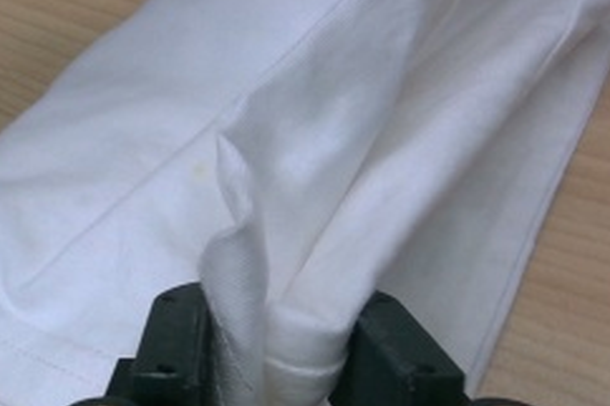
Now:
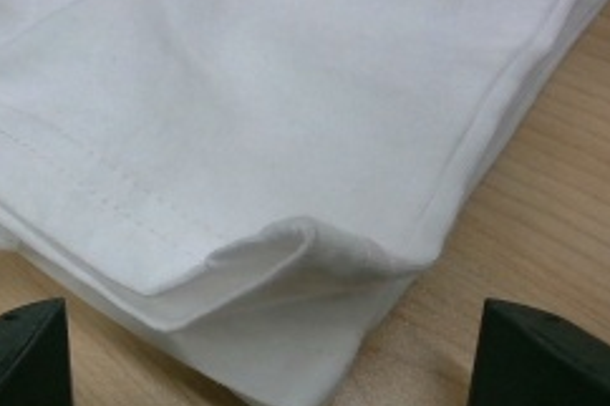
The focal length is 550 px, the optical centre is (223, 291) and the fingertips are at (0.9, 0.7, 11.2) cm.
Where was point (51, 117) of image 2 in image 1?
[83, 336]
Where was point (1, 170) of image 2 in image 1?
[44, 404]
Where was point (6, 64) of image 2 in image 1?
[37, 295]
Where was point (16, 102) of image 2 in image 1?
[51, 327]
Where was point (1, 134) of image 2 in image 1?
[41, 363]
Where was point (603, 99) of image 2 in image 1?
[604, 242]
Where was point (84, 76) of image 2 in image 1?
[109, 291]
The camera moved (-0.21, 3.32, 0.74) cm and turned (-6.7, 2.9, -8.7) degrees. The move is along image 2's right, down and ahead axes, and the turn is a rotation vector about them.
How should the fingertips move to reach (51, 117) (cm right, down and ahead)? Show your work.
Match in image 1: (83, 336)
Lens distortion: small
With the camera's turn undone = (83, 336) rotated by (6.7, -2.9, 8.7) degrees = (53, 248)
Parallax in y = 248 − 117 = 131 px
Pixels from centre = 248 − 291 = -43 px
Depth = (focal length × move down − pixels from centre × move ahead) / parallax = (550 × 3.32 − (-43) × 0.74) / 131 = (1826 − (-31.82)) / 131 = 1857.82 / 131 = 14.2 cm
Right of the camera = (x − centre x) × depth / focal length = (51 − 223) × 14.2 / 550 = -4.4 cm
Down from the camera = (y − centre y) × depth / focal length = (117 − 291) × 14.2 / 550 = -4.5 cm
Offset = (right, down, depth) − fingertips = (-4.4, -4.5, 14.2) − (0.9, 0.7, 11.2) = (-5.3, -5.2, 3.0) cm
Between the fingers? no
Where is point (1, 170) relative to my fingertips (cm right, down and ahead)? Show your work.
Match in image 1: (44, 404)
Lens distortion: small
With the camera's turn undone = (44, 404) rotated by (6.7, -2.9, 8.7) degrees = (5, 310)
Parallax in y = 310 − 170 = 140 px
Pixels from centre = 310 − 291 = 19 px
Depth = (focal length × move down − pixels from centre × move ahead) / parallax = (550 × 3.32 − 19 × 0.74) / 140 = (1826 − 14.06) / 140 = 1811.94 / 140 = 12.9 cm
Right of the camera = (x − centre x) × depth / focal length = (1 − 223) × 12.9 / 550 = -5.2 cm
Down from the camera = (y − centre y) × depth / focal length = (170 − 291) × 12.9 / 550 = -2.8 cm
Offset = (right, down, depth) − fingertips = (-5.2, -2.8, 12.9) − (0.9, 0.7, 11.2) = (-6.1, -3.5, 1.7) cm
Between the fingers? no
